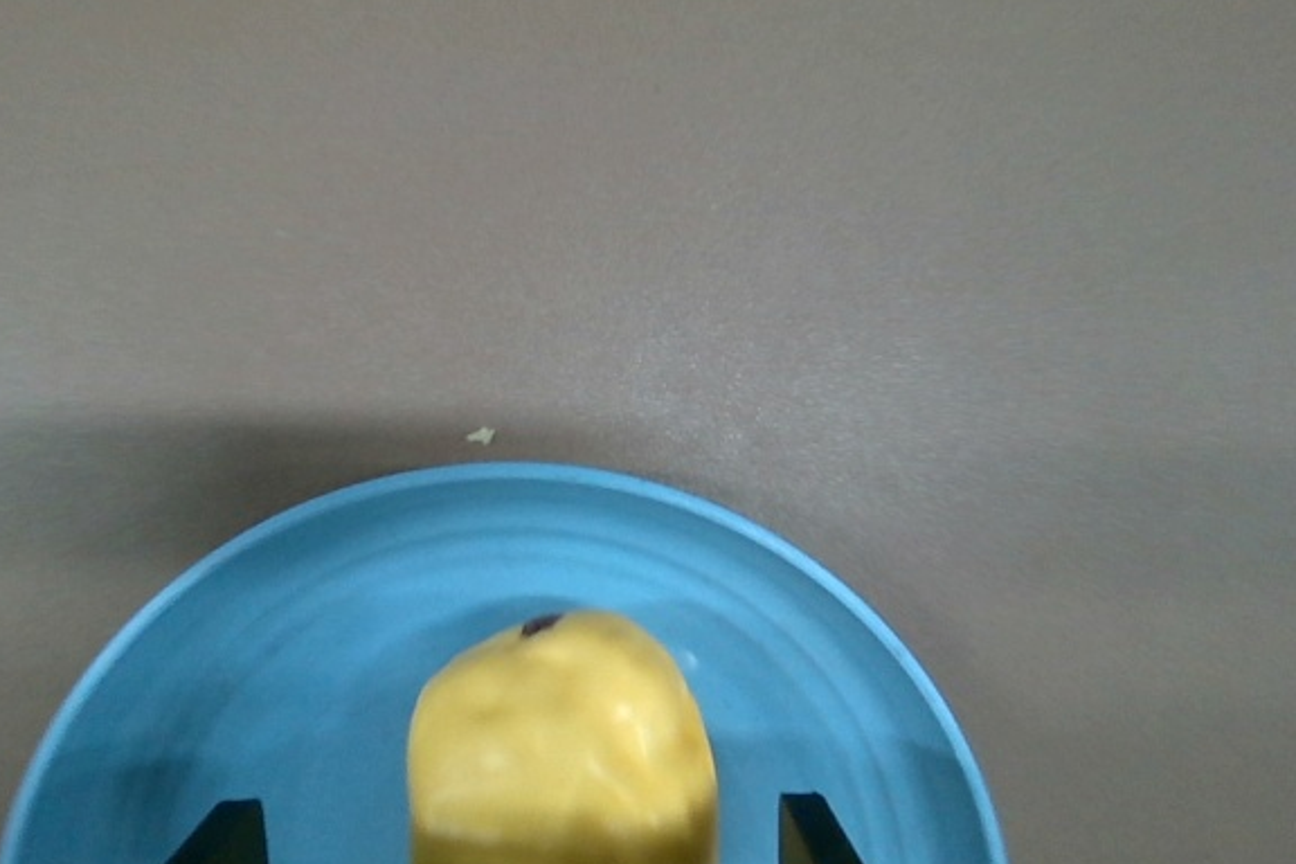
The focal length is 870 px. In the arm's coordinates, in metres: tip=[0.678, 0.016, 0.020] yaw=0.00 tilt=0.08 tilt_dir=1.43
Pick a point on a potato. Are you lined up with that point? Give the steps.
Potato: at (563, 838)
Going straight down, the gripper lands at: (524, 817)
Offset right in the image: about 0.008 m
Offset up in the image: about 0.003 m
Image right, in the arm's axes = (cos(yaw), sin(yaw)) = (cos(0.00), sin(0.00)) = (1.000, 0.000)
Image up, in the arm's axes = (-sin(yaw), cos(yaw)) = (0.000, 1.000)
Move = offset right * image right + offset up * image up = 0.008 * (1.000, 0.000) + 0.003 * (0.000, 1.000) = (0.008, 0.003) m
Target = tip + move = (0.678, 0.016) + (0.008, 0.003) = (0.686, 0.019) m
Length of the move = sqrt(0.008^2 + 0.003^2) = 0.009 m
Lined up (within 0.02 m)? 0.009 < 0.02, so yes
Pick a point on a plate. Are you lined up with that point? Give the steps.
Plate: at (264, 678)
Going straight down, the gripper lands at: (524, 817)
Offset right in the image: about -0.054 m
Offset up in the image: about 0.024 m
Image right, in the arm's axes = (cos(yaw), sin(yaw)) = (cos(0.00), sin(0.00)) = (1.000, 0.000)
Image up, in the arm's axes = (-sin(yaw), cos(yaw)) = (0.000, 1.000)
Move = offset right * image right + offset up * image up = -0.054 * (1.000, 0.000) + 0.024 * (0.000, 1.000) = (-0.054, 0.024) m
Target = tip + move = (0.678, 0.016) + (-0.054, 0.024) = (0.624, 0.040) m
Length of the move = sqrt((-0.054)^2 + 0.024^2) = 0.059 m
Lined up (within 0.02 m)? 0.059 >= 0.02, so no
